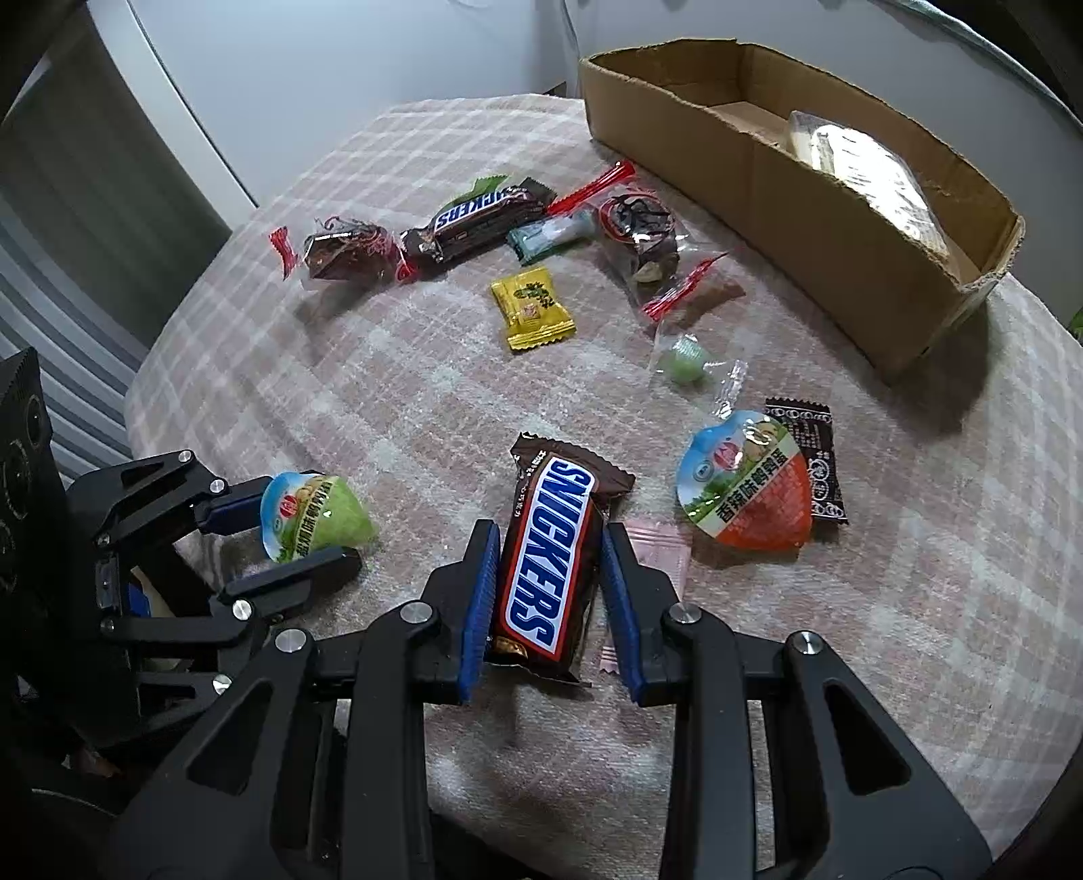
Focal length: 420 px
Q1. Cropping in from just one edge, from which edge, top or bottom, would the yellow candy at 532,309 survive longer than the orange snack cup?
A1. Bottom

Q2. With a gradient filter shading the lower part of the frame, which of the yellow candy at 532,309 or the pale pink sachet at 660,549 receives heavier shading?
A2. The pale pink sachet

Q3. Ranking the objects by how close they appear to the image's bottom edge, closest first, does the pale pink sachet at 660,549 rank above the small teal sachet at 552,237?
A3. Yes

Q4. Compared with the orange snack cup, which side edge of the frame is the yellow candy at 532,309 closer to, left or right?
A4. Left

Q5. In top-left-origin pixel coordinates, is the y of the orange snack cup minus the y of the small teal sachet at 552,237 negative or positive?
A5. Positive

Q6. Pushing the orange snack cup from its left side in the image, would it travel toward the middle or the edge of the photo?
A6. The edge

